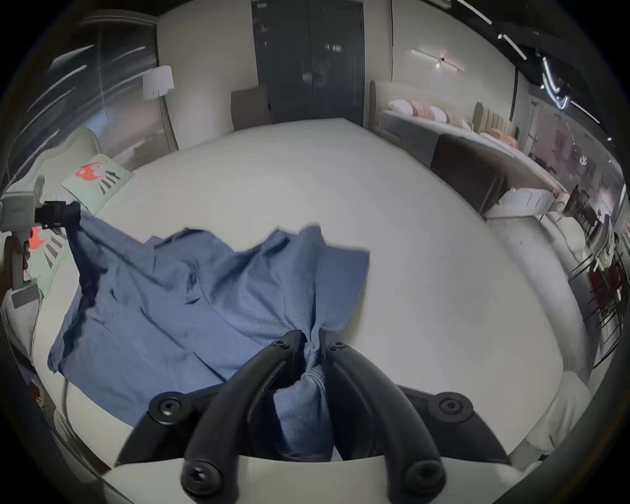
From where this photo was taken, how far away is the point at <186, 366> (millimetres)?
approximately 124 mm
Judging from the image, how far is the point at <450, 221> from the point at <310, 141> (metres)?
approximately 0.562 m
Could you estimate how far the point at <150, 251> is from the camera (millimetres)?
approximately 230 mm
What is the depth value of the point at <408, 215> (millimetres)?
approximately 300 mm
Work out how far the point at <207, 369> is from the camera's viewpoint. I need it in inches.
approximately 4.9 in
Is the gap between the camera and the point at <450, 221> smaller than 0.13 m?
no
